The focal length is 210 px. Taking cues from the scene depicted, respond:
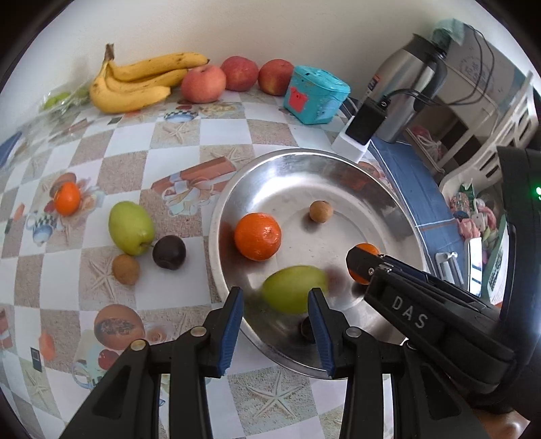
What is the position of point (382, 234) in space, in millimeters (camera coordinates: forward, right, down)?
(235, 136, -4)

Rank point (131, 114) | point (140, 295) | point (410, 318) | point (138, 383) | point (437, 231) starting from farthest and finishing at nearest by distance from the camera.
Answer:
point (437, 231) → point (131, 114) → point (140, 295) → point (410, 318) → point (138, 383)

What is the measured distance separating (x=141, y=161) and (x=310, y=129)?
0.254 meters

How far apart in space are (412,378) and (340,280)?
5.99 inches

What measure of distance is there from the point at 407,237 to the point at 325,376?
0.617ft

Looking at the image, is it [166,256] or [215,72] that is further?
[215,72]

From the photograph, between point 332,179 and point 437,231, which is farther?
point 437,231

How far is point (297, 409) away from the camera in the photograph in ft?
0.435

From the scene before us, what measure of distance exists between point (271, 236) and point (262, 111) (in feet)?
0.783

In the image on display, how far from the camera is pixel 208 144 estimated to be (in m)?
0.229

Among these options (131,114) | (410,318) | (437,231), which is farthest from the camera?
(437,231)

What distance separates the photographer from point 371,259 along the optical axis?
13.6 cm

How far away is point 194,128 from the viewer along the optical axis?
23.6cm

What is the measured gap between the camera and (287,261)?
0.628 ft

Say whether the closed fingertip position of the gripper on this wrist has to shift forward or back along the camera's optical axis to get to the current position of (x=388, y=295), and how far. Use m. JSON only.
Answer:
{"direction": "back", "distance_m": 0.052}

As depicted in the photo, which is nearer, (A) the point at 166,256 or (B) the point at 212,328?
(B) the point at 212,328

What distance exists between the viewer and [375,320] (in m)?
0.186

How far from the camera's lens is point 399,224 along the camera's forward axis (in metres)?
0.226

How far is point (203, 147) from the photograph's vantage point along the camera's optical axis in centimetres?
22.5

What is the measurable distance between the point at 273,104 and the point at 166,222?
0.277m

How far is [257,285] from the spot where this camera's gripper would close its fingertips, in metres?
0.045

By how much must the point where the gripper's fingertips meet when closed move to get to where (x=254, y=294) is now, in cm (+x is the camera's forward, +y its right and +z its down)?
(3.7, -1.6, 1.2)

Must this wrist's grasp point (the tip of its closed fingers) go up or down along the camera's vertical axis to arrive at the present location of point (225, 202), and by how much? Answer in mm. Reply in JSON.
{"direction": "up", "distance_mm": 64}

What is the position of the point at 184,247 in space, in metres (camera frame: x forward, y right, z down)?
(0.157, -0.073, 0.008)

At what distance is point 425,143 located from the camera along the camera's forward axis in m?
0.429

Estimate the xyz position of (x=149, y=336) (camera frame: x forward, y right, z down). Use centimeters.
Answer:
(13.1, -10.0, 7.9)

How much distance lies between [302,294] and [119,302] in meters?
0.153
